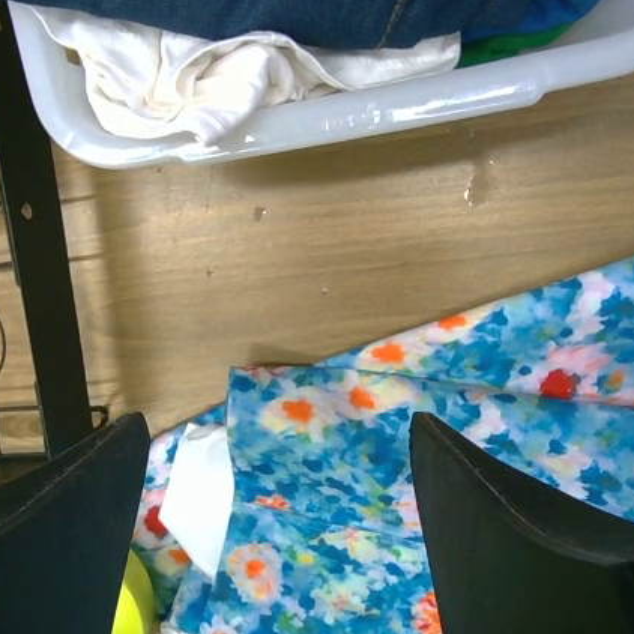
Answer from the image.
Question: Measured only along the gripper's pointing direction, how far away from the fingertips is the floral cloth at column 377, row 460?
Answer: 8.5 centimeters

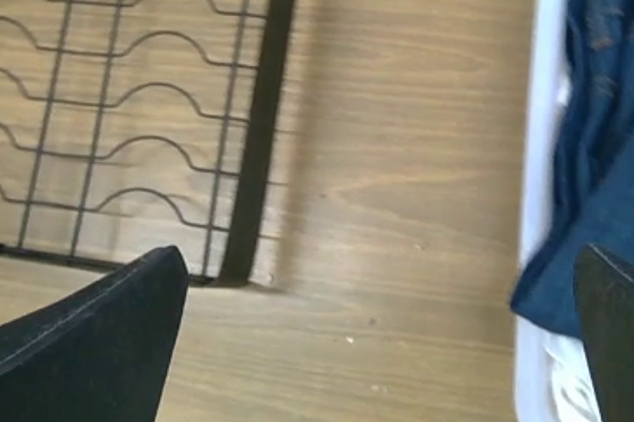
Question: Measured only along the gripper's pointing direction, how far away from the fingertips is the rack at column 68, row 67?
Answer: 29.2 centimeters

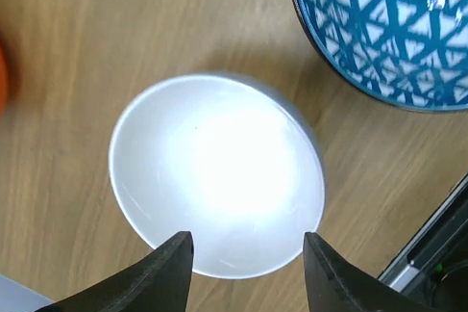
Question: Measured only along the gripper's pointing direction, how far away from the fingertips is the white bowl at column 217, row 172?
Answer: 9.3 centimeters

